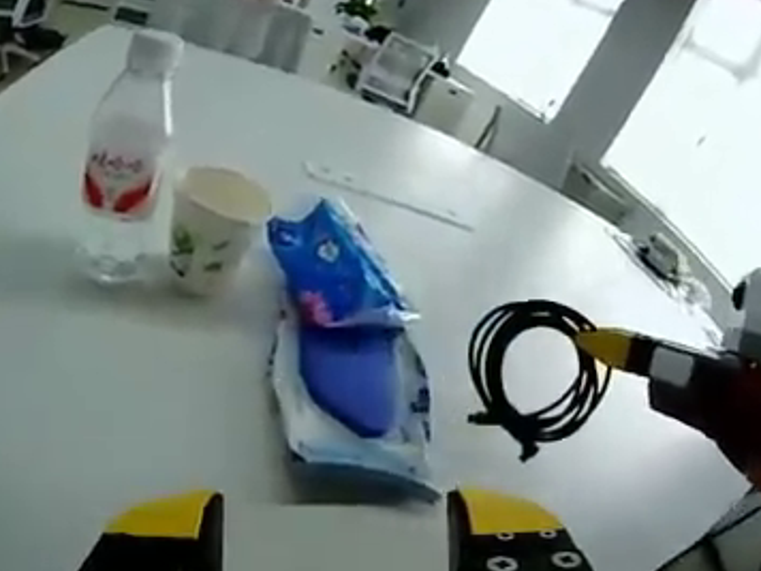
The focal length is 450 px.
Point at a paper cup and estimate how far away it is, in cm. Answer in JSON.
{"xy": [202, 236], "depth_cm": 29.0}
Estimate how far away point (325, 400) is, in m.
0.298
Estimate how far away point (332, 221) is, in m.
0.392
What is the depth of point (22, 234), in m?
0.290
